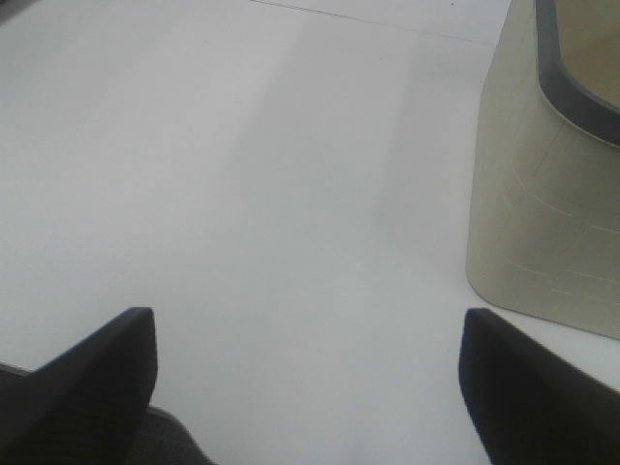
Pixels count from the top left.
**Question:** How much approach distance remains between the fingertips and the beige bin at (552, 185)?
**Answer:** approx. 0.177 m

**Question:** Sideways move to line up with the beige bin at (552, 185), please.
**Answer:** 0.149 m to the right

